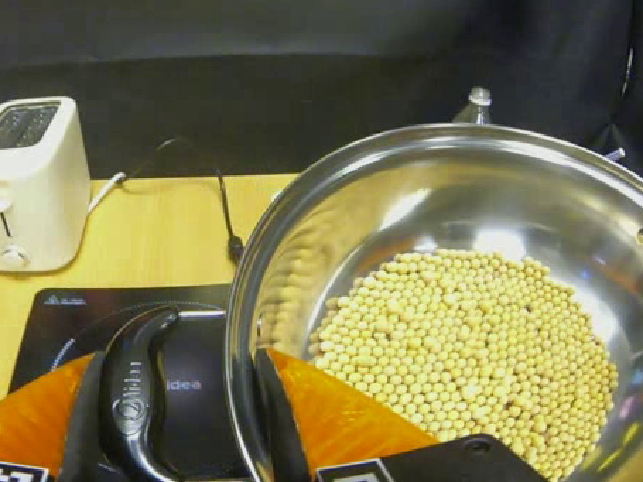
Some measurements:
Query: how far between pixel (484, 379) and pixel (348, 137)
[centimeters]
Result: ~65 cm
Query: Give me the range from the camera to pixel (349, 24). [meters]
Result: Pixel (349, 24) sits about 0.66 m away.
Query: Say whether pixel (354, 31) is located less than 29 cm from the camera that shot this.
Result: Nope.
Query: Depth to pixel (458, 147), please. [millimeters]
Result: It's roughly 239 mm from the lens.
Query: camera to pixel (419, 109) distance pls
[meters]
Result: It's 0.79 m away.
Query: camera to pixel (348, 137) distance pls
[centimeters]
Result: Somewhere near 78 cm.
